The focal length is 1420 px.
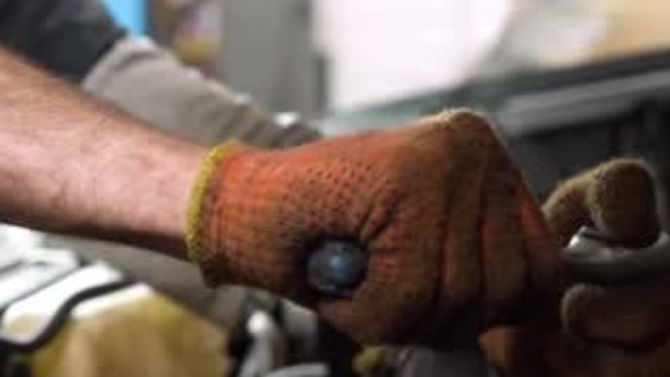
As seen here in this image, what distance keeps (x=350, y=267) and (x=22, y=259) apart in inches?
31.9

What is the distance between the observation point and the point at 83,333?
1239 mm

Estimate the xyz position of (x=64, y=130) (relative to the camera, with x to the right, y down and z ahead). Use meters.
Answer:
(-0.15, -0.03, 0.79)

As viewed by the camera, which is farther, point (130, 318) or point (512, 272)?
point (130, 318)

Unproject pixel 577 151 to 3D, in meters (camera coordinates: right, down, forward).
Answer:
(0.32, -0.05, 1.84)

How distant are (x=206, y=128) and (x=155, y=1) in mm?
3849

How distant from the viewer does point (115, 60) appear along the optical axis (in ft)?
4.95

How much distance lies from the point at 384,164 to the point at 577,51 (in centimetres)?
148

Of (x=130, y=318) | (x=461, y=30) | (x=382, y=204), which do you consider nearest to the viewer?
(x=382, y=204)

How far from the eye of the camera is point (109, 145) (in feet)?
2.56

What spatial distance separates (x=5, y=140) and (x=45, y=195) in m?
0.04

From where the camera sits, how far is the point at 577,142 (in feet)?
6.07

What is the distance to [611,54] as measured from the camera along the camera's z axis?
6.79ft

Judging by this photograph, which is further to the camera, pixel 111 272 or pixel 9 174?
pixel 111 272

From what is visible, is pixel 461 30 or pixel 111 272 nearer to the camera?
pixel 111 272

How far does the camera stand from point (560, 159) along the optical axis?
1826 mm

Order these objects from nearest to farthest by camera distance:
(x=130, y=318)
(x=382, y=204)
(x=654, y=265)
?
(x=382, y=204), (x=654, y=265), (x=130, y=318)

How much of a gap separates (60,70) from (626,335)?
0.84 metres

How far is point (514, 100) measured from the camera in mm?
1923

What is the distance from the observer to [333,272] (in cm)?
71

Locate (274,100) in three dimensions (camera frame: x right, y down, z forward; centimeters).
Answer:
(-25, -36, 576)

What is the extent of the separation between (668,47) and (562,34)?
0.85 feet

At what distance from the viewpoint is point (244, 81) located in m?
5.71
